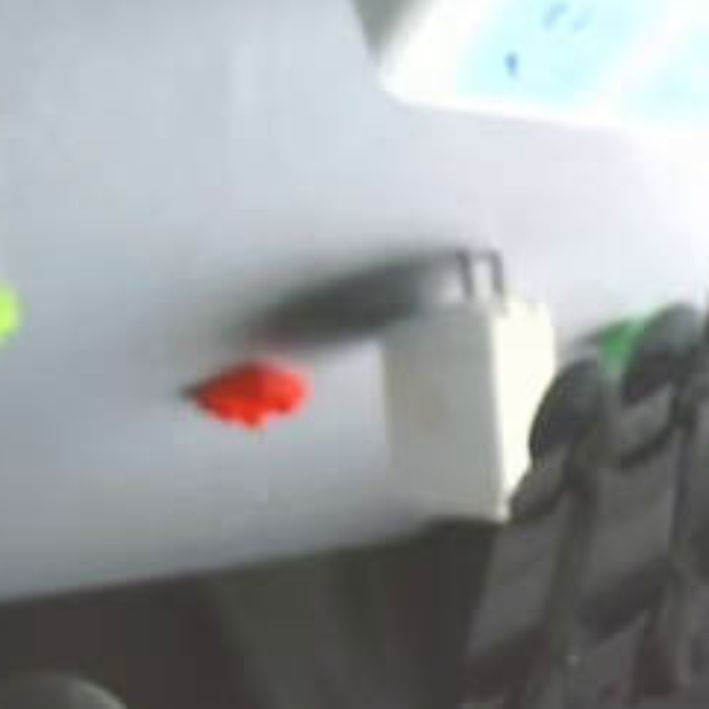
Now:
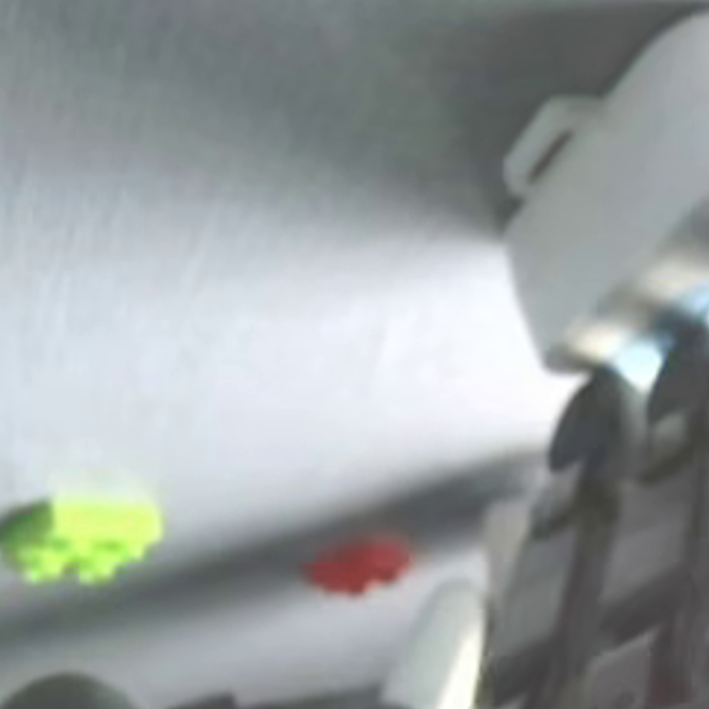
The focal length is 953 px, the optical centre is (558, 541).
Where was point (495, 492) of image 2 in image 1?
[393, 306]
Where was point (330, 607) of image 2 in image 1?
[226, 440]
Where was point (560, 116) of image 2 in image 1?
out of view
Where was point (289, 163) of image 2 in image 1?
out of view
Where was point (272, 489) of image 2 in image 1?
[137, 278]
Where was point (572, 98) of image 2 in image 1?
out of view
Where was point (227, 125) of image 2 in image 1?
out of view
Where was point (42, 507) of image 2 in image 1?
out of view
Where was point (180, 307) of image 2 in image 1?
out of view
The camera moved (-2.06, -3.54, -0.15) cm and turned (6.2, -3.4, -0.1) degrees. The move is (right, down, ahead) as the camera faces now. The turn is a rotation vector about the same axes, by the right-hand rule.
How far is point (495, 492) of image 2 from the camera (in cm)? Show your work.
Match in image 1: (393, 306)
Lens distortion: small
Without the rotation = (393, 306) rotated by (-6.2, 3.4, 0.1) degrees = (454, 414)
Shift in y = 414 - 492 = -78 px
Pixels from centre = 414 - 541 = -127 px
Depth = (focal length * move down - pixels from centre * move ahead) / shift = (953 * (-3.54) - (-127) * (-0.15)) / (-78) = (-3373.62 - 19.05) / (-78) = -3392.67 / (-78) = 43.5 cm
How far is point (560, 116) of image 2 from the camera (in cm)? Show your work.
Match in image 1: out of view, so can't triangulate
Depth by eye: about 17.8 cm
